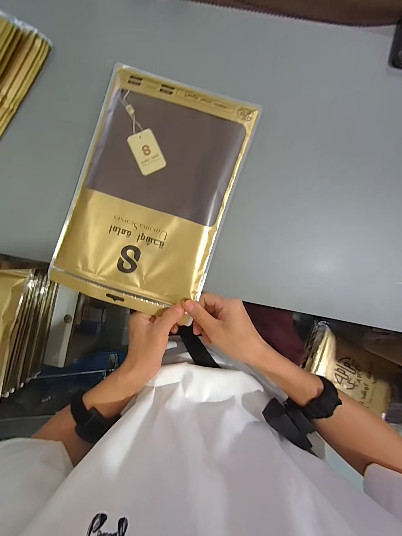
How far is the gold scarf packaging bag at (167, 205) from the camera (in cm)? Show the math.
Edges: (186, 85), (113, 304)
True size ≈ 35.9 cm
Size in the image = sqrt((186 - 113)^2 + (304 - 85)^2) = 231 px
Focal length ≈ 230 px
Depth = focal length * true size / size in the image = 230 * 35.9 / 231 = 35.7 cm
